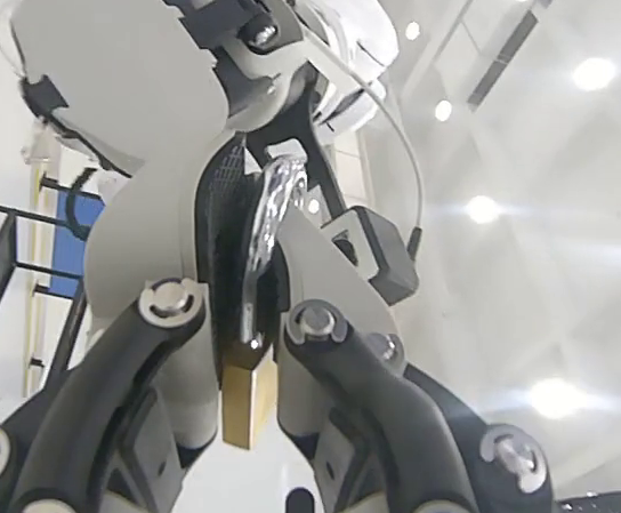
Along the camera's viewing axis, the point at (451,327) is 8.79 m out.
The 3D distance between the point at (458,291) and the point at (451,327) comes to 0.56 m.
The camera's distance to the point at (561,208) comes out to 7.87 m.
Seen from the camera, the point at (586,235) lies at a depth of 7.62 m.
